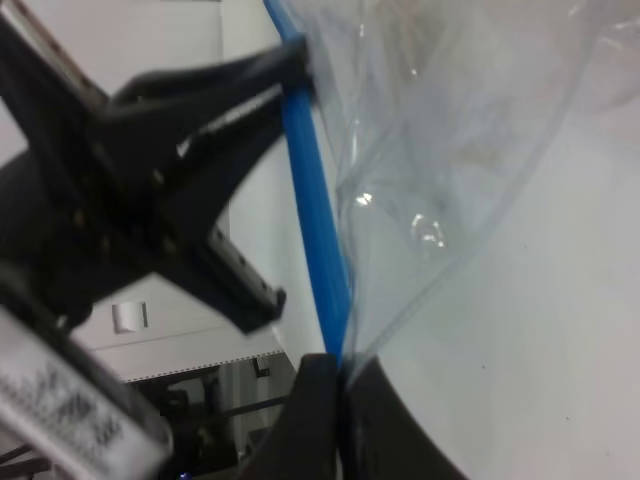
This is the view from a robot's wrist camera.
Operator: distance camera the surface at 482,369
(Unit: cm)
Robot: Approximately 29.3 cm.
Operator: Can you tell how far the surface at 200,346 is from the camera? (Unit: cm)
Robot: Looks like 129.1 cm.
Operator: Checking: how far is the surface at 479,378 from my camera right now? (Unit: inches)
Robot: It's 11.7 in away.
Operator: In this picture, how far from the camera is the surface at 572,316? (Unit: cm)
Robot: It's 23.6 cm away.
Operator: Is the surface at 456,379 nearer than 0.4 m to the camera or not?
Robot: yes
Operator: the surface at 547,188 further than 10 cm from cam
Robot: yes
